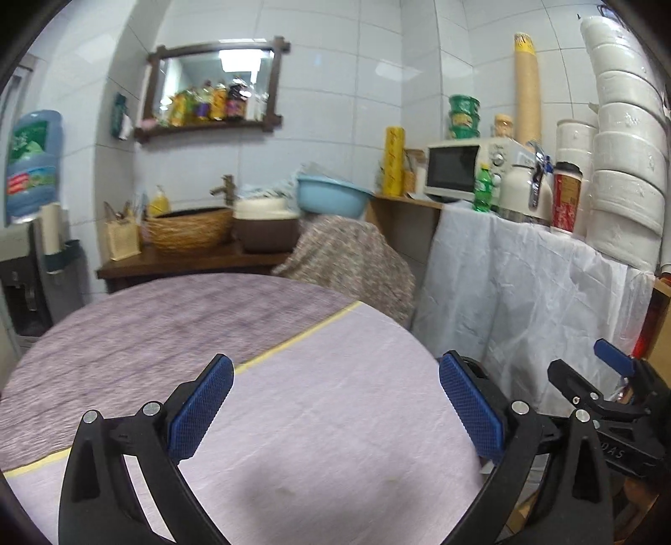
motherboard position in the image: No motherboard in view.
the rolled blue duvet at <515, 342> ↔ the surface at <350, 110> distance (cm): Not in the image.
the green bottle at <484, 188>–the surface at <243, 312> distance (cm): 75
round table in frame: Yes.
the surface at <208, 468> vs the woven basket nearer camera: surface at <208, 468>
pixel of the kettle: <528, 193>
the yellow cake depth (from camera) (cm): Not in this picture.
